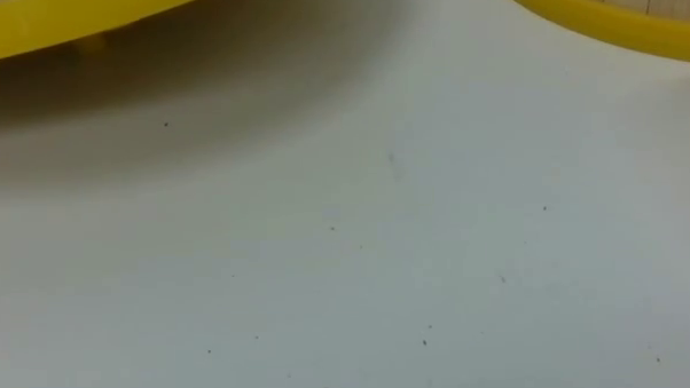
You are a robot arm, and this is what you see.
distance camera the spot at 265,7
46.0 centimeters
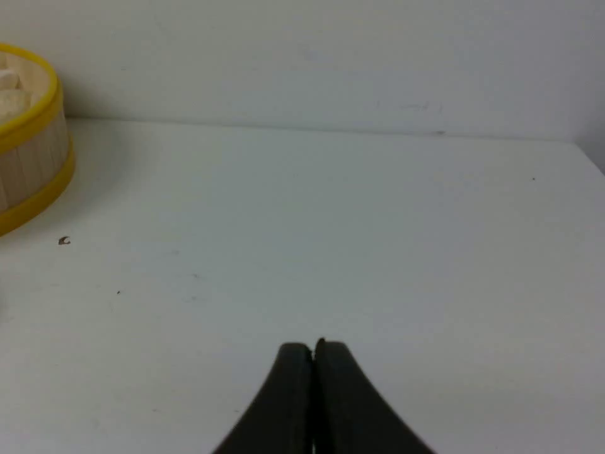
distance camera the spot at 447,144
58.2 centimeters
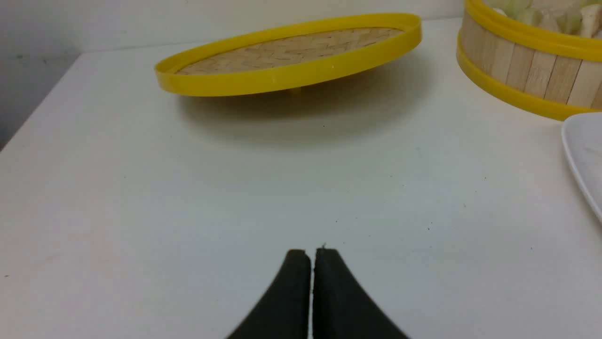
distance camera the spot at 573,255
26.9 centimeters
